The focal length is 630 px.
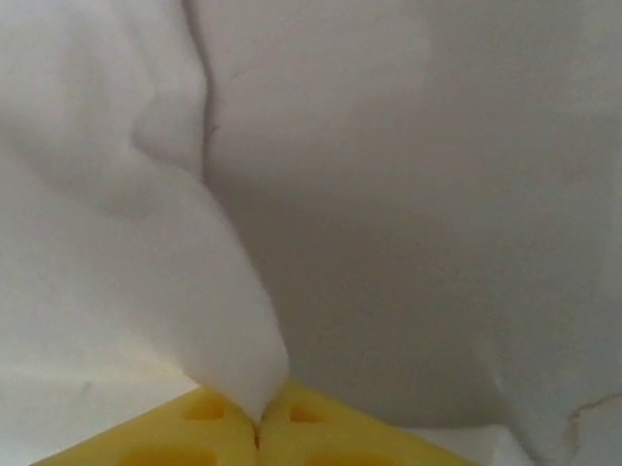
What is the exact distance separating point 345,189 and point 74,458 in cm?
7.4

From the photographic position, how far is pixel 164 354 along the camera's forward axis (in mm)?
144

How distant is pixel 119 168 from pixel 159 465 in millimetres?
79

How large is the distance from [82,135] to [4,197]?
28mm

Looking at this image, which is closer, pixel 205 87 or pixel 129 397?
pixel 205 87

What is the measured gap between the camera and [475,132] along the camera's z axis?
11.7 cm

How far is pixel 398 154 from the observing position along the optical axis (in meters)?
0.122

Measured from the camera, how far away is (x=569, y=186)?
11.7cm

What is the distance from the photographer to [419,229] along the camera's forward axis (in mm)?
126

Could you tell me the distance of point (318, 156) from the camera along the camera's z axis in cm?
12.5

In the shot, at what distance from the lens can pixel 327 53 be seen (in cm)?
11.8

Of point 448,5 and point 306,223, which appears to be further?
point 306,223

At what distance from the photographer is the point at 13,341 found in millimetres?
157

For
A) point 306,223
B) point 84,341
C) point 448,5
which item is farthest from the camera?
point 84,341

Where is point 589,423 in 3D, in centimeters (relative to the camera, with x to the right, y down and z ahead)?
(5.4, 3.7, 13.2)

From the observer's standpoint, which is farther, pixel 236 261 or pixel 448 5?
pixel 236 261

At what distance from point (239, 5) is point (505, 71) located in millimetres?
51

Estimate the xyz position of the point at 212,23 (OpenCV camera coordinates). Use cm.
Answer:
(-1.9, -4.1, 12.1)

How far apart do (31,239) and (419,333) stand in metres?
0.092

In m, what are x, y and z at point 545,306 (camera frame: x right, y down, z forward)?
(0.044, 0.014, 0.126)

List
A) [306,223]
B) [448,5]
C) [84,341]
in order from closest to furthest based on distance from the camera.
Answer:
[448,5] → [306,223] → [84,341]

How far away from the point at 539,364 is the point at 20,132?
0.404 feet

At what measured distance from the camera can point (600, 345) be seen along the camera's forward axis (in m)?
0.126
